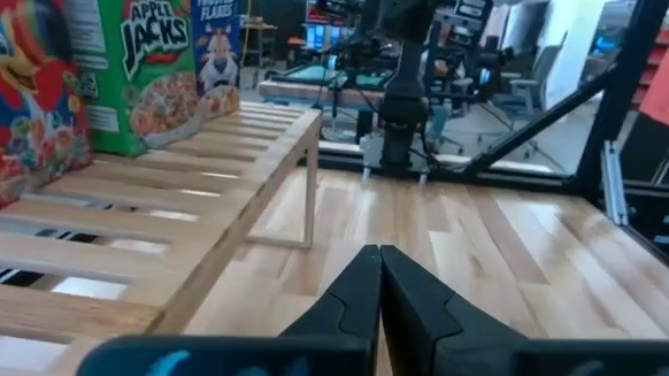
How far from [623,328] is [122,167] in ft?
1.523

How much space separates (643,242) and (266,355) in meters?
0.686

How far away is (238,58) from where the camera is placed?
1.178 ft

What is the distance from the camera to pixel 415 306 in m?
0.068

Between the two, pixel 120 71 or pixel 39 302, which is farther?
pixel 120 71

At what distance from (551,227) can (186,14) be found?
566mm

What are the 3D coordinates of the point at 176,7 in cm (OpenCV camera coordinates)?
(-10.1, -11.5, 24.4)

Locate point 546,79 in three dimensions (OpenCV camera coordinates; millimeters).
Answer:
(2256, -1149, 3869)

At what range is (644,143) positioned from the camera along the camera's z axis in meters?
2.949

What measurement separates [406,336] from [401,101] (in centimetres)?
62.3

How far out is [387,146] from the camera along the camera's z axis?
0.704 m

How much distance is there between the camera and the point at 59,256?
0.426ft

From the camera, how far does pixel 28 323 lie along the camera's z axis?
10.2 centimetres

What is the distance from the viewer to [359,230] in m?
0.512

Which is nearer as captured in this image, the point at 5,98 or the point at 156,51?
the point at 5,98

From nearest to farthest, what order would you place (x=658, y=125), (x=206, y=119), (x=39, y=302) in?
(x=39, y=302) < (x=206, y=119) < (x=658, y=125)

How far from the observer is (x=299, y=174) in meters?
0.693

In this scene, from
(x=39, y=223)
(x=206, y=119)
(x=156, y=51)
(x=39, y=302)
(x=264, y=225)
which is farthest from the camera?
(x=264, y=225)

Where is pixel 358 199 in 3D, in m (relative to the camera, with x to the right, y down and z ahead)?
(0.039, 0.019, 0.612)

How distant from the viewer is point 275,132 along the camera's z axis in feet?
1.008

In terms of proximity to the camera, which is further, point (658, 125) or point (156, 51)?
point (658, 125)

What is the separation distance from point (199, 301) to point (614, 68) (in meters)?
0.742

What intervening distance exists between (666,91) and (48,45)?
13.581 ft
